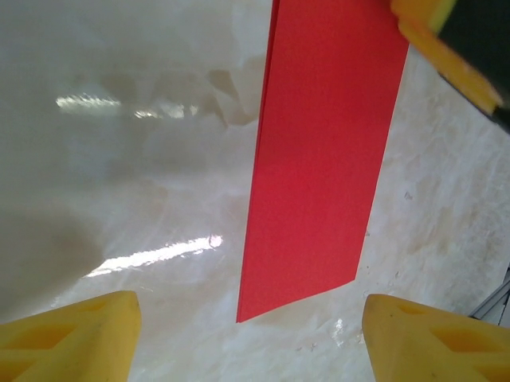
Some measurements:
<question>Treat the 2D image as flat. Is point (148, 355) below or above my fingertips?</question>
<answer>Below.</answer>
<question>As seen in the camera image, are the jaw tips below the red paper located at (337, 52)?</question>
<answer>Yes.</answer>
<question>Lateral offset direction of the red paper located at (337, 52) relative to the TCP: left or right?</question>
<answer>Right.</answer>
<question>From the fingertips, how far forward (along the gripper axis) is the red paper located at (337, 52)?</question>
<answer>Approximately 9.0 cm.</answer>
